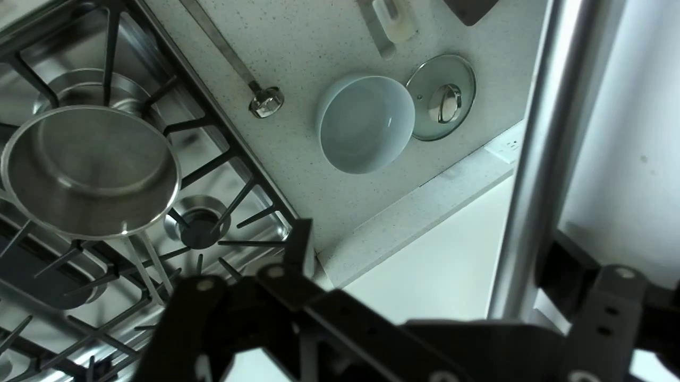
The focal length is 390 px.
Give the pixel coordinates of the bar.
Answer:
(546, 159)

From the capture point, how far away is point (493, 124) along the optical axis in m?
0.850

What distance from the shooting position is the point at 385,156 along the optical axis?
703 mm

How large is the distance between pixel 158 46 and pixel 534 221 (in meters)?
0.511

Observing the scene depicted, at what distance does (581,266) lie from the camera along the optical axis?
0.124m

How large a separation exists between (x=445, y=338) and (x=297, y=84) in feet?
1.920

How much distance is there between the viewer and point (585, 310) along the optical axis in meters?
0.092

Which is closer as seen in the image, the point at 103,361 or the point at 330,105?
the point at 330,105

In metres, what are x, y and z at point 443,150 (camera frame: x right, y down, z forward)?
(0.213, -0.090, 0.828)

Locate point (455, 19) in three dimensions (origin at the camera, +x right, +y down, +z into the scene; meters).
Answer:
(0.197, -0.304, 0.683)

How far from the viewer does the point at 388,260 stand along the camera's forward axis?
770mm

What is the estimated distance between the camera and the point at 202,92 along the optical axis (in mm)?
556

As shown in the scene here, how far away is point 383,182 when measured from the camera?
0.807 m

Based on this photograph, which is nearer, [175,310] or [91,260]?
[175,310]

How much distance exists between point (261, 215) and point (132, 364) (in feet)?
1.265

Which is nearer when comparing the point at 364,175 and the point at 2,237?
the point at 2,237

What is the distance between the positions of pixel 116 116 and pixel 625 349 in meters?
0.559

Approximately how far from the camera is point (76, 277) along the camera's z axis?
63.1cm
